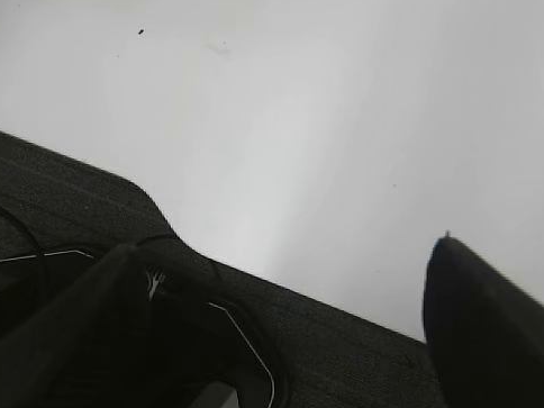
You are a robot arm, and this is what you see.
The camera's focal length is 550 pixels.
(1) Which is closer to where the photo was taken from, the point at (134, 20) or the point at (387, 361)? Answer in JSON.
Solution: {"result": "point at (134, 20)"}
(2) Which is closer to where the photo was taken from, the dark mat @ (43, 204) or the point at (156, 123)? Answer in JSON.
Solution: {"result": "point at (156, 123)"}
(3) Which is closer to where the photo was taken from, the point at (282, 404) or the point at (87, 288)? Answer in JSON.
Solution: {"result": "point at (87, 288)"}
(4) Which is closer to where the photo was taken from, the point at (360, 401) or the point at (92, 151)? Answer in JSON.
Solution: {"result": "point at (92, 151)"}
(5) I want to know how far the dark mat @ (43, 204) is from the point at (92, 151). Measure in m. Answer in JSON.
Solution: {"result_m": 1.104}
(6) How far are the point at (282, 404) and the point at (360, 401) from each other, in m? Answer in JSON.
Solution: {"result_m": 0.160}
